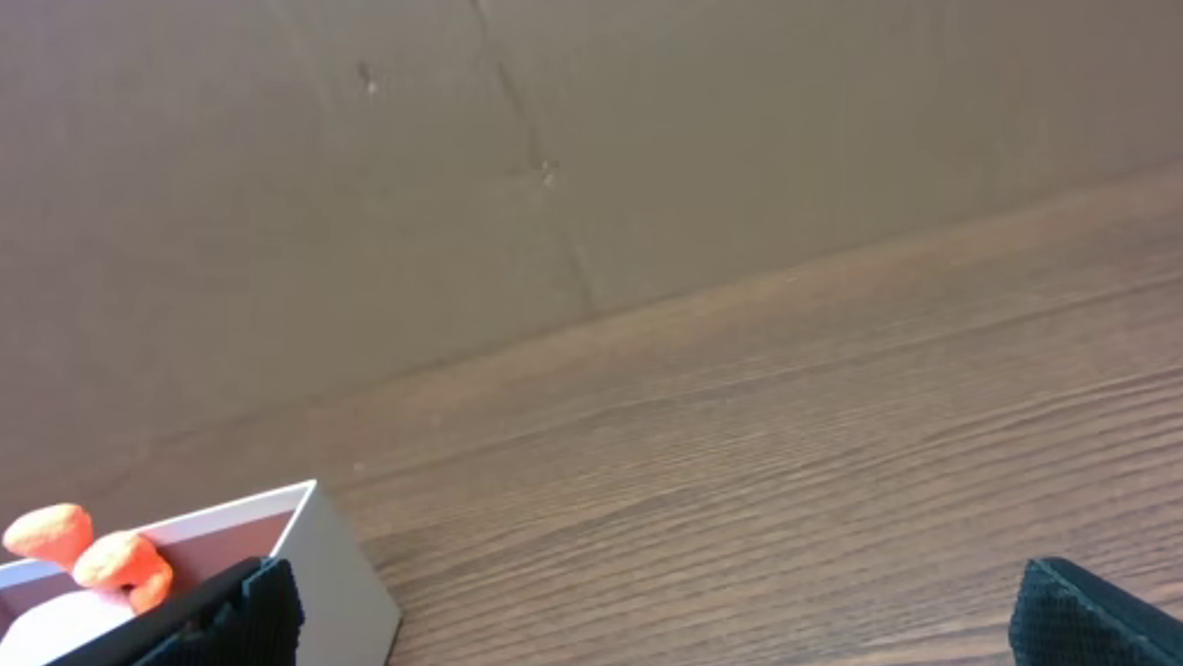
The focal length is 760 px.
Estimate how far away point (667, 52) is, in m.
0.544
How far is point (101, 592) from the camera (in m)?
0.344
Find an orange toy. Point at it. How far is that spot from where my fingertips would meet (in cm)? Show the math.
Where the fingertips would meet: at (643, 603), depth ~ 9.5 cm
Orange toy: at (117, 562), depth ~ 33.8 cm
Ahead = object depth - fingertip depth = 33.8 - 9.5 = 24.3 cm
Right of the fingertips ~ -23.8 cm
Down from the fingertips ~ 7.2 cm
Total distance = sqrt(ahead**2 + right**2 + down**2) = sqrt(24.3**2 + (-23.8)**2 + 7.2**2) = 34.8 cm
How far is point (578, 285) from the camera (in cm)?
62.7
